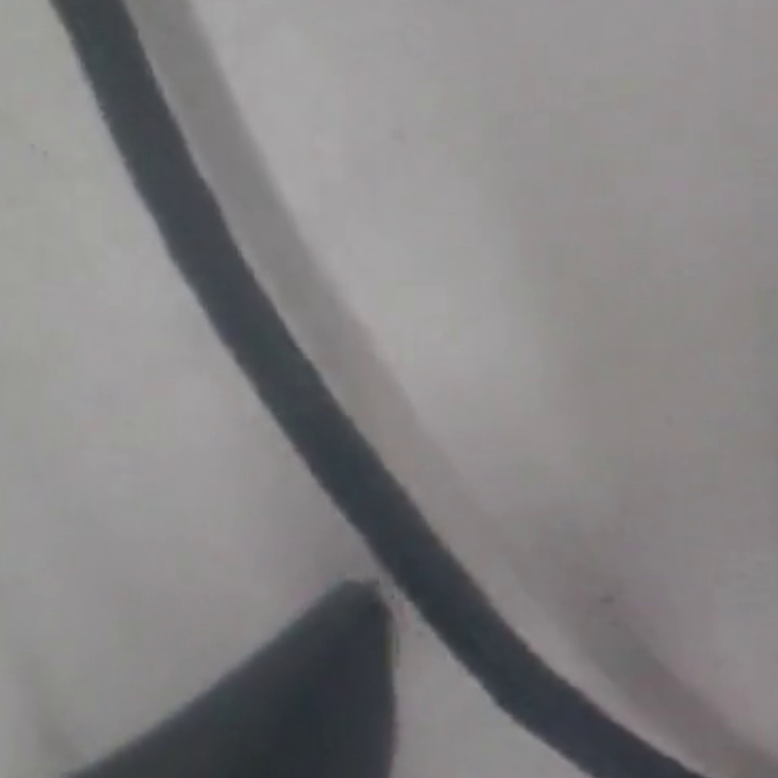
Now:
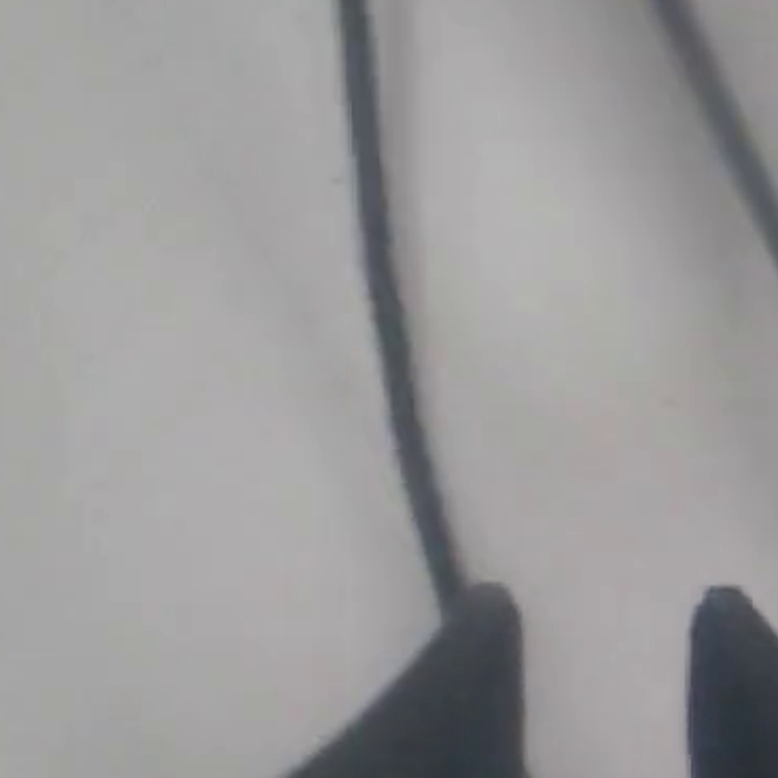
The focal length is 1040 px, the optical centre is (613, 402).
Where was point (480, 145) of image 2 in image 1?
out of view
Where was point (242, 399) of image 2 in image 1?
out of view
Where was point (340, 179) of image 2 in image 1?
out of view
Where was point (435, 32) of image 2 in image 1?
out of view
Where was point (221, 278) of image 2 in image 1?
out of view
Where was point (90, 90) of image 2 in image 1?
out of view
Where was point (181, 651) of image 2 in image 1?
out of view
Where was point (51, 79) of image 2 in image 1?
out of view
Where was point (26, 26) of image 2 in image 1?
out of view
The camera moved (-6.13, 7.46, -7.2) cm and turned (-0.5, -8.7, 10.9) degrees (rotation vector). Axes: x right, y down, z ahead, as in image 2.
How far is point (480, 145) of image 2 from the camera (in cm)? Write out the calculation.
Match in image 1: out of view, so can't triangulate
Depth by eye ~ 21.2 cm
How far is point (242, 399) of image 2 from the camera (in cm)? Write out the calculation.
Match in image 1: out of view, so can't triangulate
Depth by eye ~ 22.4 cm
